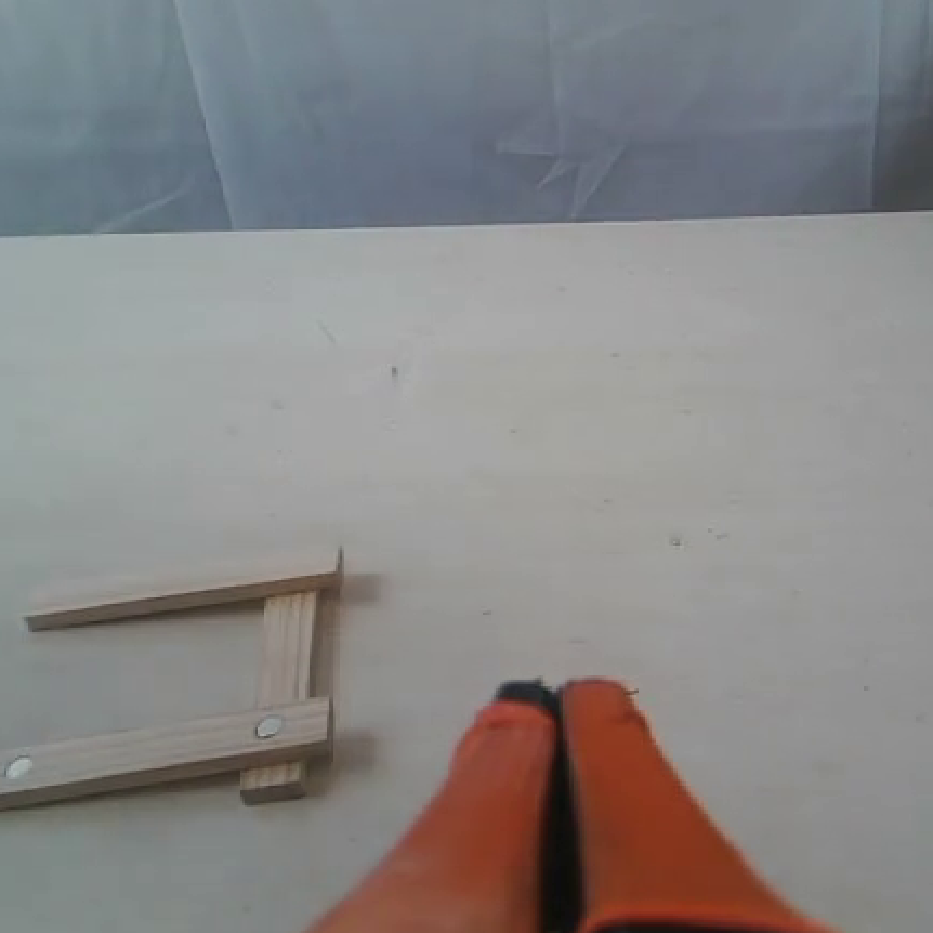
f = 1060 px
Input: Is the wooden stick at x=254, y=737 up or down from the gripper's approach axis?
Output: The gripper should go down.
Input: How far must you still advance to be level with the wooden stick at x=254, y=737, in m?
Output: It's 0.180 metres.
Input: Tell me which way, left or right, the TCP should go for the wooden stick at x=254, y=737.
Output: I'd say left.
